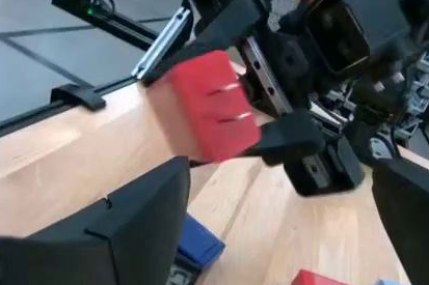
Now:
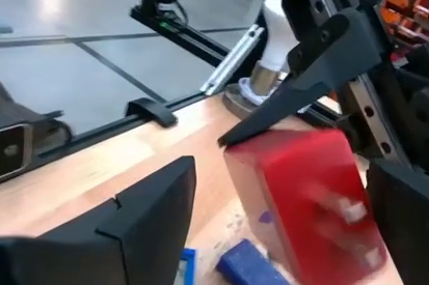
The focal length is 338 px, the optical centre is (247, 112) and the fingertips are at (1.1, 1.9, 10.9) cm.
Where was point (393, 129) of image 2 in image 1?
[274, 75]
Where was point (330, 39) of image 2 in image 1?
[221, 9]
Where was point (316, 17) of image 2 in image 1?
out of view
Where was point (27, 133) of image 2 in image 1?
out of view
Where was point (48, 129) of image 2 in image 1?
out of view
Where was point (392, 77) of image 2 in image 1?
[271, 38]
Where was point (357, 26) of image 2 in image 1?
out of view
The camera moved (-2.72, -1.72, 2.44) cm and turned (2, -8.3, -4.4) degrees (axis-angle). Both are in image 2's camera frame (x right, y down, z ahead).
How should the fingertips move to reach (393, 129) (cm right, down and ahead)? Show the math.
Same point in image 1: (274, 75)
Lens distortion: small
Without the rotation = (274, 75) rotated by (-2, 8.3, 4.4) degrees = (326, 90)
Disparity in x = 326 − 393 = -67 px
Pixels from centre = 326 − 247 = 79 px
Depth = (focal length × move right − pixels from centre × move ahead) ÷ disparity = (338 × (-2.72) − 79 × 2.44) ÷ (-67) = (-919.36 − 192.76) ÷ (-67) = -1112.12 ÷ (-67) = 16.6 cm
Right of the camera = (x − centre x) × depth ÷ focal length = (393 − 247) × 16.6 ÷ 338 = 7.2 cm
Down from the camera = (y − centre y) × depth ÷ focal length = (129 − 112) × 16.6 ÷ 338 = 0.8 cm
From the fingertips = (right, down, depth) − fingertips = (7.2, 0.8, 16.6) − (1.1, 1.9, 10.9) = (6.1, -1.1, 5.7) cm
Between the fingers? no
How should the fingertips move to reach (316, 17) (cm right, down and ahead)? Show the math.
Same point in image 1: out of view, so can't triangulate
Depth by eye ≈ 18.4 cm
Right of the camera = (x − centre x) × depth ÷ focal length = (316 − 247) × 18.4 ÷ 338 = 3.8 cm
Down from the camera = (y − centre y) × depth ÷ focal length = (17 − 112) × 18.4 ÷ 338 = -5.2 cm
From the fingertips = (right, down, depth) − fingertips = (3.8, -5.2, 18.4) − (1.1, 1.9, 10.9) = (2.7, -7.1, 7.5) cm
Between the fingers? no
